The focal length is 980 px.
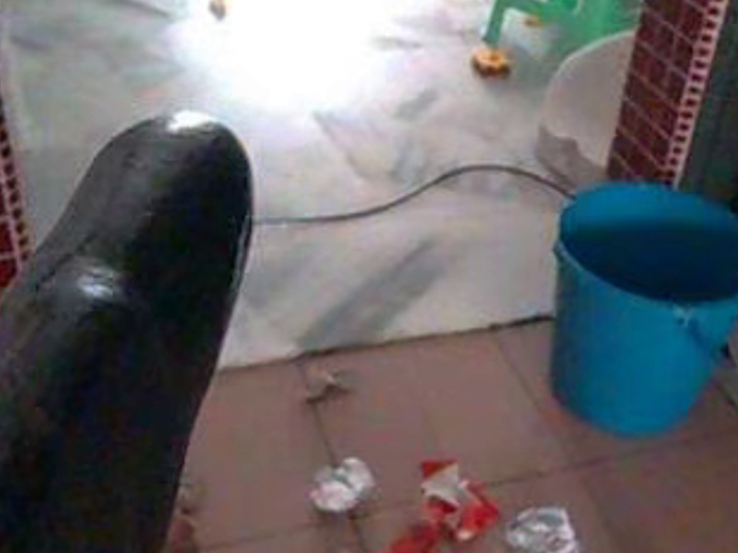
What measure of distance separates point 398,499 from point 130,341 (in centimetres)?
108.1

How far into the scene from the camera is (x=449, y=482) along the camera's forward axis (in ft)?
3.692

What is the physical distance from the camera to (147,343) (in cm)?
7.6

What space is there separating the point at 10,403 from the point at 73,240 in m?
0.020

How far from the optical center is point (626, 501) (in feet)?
3.722

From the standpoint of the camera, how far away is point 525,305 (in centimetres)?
140.4

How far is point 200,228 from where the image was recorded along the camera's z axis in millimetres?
91

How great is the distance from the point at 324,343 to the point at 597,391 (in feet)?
1.208

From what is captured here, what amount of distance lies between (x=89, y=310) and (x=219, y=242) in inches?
0.93

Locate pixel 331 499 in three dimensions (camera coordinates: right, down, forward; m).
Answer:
(-0.038, 0.244, 1.098)

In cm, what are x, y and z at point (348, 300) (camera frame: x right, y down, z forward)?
(-2.6, 3.2, 139.5)

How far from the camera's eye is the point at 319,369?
1.285m

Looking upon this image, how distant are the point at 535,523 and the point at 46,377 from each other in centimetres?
107.3

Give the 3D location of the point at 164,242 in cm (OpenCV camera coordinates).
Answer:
(-1.7, -0.3, 8.5)

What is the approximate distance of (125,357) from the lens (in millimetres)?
73

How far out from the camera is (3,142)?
103.4cm

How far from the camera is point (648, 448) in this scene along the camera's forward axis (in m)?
1.200
